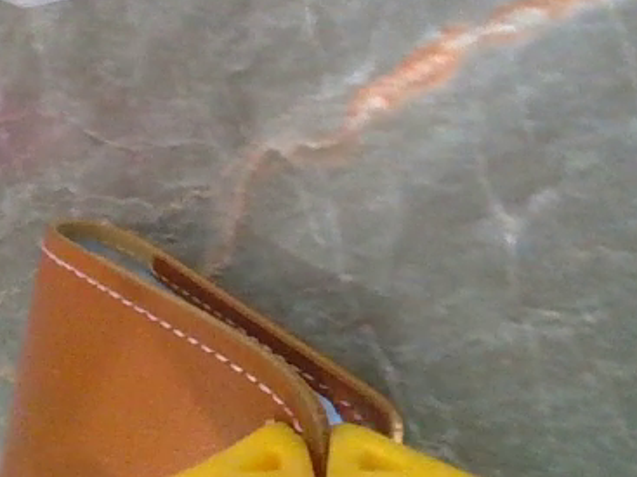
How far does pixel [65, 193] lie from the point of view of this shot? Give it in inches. 6.0 inches
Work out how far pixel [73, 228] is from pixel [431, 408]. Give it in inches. 3.1 inches
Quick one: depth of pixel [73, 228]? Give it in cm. 13.4 centimeters
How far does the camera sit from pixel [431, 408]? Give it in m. 0.097 meters
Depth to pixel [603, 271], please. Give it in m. 0.081 meters
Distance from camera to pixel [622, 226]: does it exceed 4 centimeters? yes
